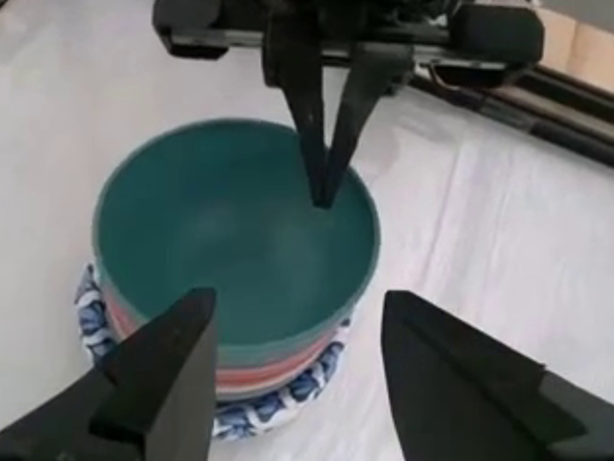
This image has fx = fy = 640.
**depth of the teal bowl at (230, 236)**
~40.2 centimetres

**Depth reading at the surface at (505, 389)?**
~7.4 centimetres

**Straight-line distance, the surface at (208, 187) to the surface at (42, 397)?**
~21.8 centimetres

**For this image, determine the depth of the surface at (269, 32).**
~32.7 centimetres

